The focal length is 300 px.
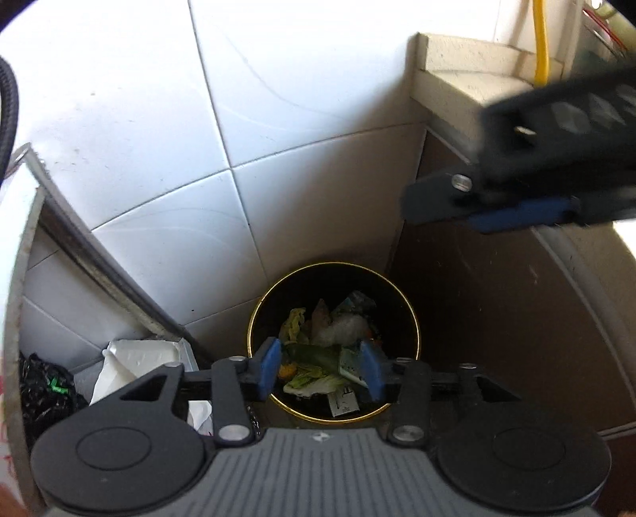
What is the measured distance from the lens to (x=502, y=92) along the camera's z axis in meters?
0.21

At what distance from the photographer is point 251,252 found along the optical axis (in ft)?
1.19

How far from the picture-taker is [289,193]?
32.1cm

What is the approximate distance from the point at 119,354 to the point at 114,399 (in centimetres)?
39.1

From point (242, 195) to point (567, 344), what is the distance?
358mm

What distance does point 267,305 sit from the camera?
417 mm

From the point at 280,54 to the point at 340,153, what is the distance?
13.1 cm

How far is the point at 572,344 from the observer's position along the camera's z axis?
0.20 meters

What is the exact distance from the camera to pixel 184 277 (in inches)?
13.73

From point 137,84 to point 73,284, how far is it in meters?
0.25

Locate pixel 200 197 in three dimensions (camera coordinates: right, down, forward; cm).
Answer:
(-12.5, -7.9, 27.7)

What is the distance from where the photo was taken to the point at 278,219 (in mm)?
343

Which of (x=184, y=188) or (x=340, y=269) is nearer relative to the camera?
(x=184, y=188)

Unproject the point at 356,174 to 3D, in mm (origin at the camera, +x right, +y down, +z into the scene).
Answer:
(38, -117, 334)

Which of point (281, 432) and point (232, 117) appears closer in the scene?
point (281, 432)

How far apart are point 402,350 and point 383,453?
374 mm

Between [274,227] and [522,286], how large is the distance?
0.937 ft

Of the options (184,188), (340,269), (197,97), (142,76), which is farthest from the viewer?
(340,269)

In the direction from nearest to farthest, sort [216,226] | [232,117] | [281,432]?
[281,432]
[232,117]
[216,226]

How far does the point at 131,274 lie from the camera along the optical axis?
304 millimetres

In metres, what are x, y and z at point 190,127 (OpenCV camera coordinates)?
(-0.116, -0.128, 0.218)

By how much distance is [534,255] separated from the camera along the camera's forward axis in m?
0.23
